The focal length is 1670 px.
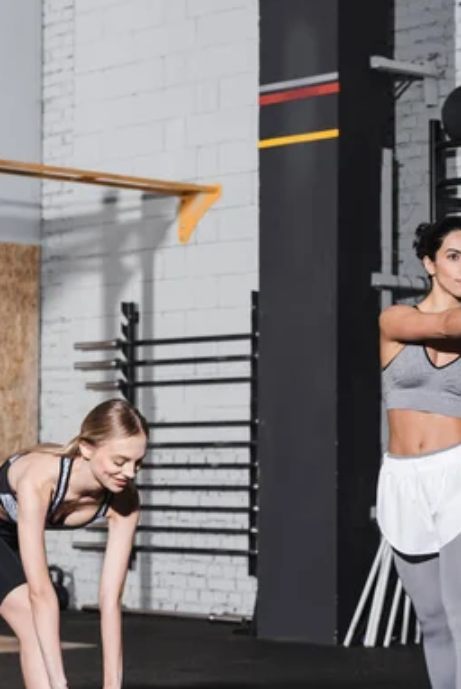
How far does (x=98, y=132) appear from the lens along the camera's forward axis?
32.2ft

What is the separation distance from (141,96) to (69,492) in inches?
234

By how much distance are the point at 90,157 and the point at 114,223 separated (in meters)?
0.43

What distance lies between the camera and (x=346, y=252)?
7.64m

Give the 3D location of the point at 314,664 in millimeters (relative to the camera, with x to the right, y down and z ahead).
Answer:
(344, 1316, 6793)

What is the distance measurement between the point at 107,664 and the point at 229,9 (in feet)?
19.4

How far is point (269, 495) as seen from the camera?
25.7 ft

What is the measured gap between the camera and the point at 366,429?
7.71 metres

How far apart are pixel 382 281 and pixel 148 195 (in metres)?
2.33

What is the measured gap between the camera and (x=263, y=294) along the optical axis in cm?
795

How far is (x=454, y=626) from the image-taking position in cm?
412

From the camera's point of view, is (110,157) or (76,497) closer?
(76,497)

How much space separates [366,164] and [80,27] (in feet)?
9.43

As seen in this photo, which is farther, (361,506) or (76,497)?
(361,506)

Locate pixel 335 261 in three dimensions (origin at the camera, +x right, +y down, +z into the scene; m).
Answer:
(0.48, -0.38, 7.60)

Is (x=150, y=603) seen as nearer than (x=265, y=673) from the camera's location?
No

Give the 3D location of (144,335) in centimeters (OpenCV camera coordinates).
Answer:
(-49, -5, 949)

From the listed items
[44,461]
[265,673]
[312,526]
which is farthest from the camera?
[312,526]

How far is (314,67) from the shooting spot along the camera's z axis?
772 centimetres

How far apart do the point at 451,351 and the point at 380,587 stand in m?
3.54

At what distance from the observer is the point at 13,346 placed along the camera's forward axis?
1000 cm

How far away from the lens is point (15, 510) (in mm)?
4066

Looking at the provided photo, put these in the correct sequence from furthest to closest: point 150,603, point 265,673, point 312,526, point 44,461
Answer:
point 150,603 > point 312,526 > point 265,673 > point 44,461
